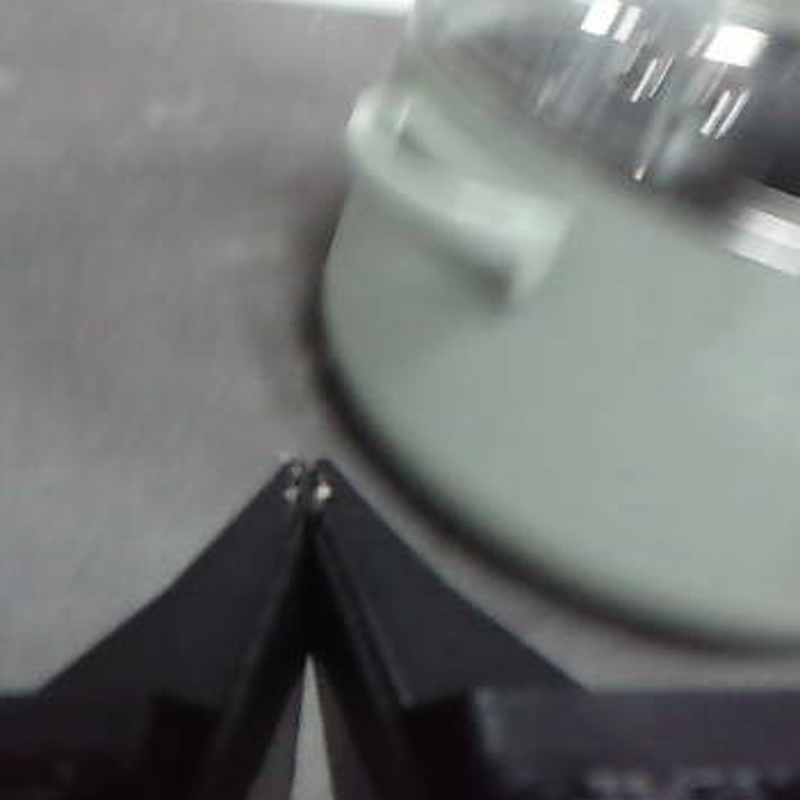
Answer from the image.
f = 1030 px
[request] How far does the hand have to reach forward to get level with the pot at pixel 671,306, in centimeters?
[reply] It's 12.4 centimeters.
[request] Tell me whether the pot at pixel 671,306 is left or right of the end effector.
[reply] Confirmed: right.
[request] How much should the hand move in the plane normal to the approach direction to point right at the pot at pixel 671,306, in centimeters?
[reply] The gripper should go 9.0 centimeters right and 2.3 centimeters down.
